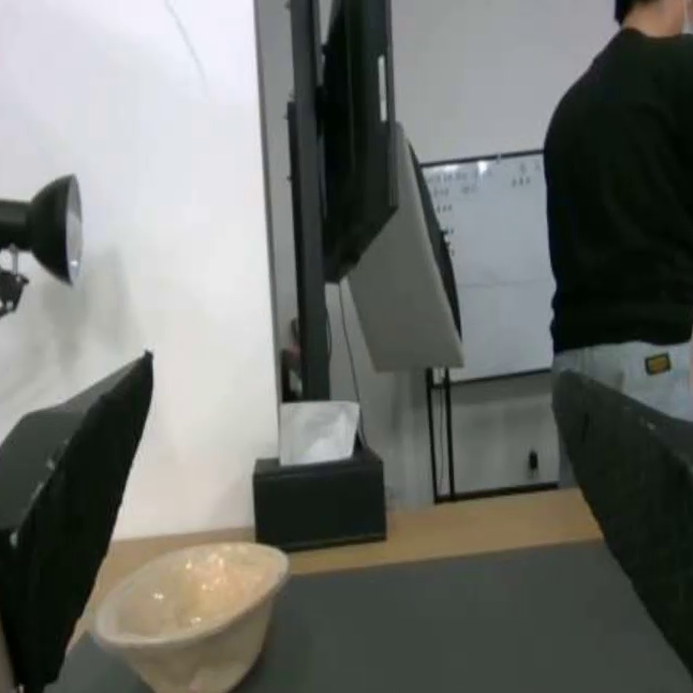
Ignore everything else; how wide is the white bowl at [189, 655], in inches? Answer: ~7.1 in.
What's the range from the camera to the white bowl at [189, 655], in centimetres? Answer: ~41.8 cm.
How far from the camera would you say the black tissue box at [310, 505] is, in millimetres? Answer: ~785 mm.
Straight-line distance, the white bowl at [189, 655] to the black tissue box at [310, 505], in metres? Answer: ~0.381 m.
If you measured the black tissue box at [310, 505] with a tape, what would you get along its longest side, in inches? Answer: ~7.6 in.
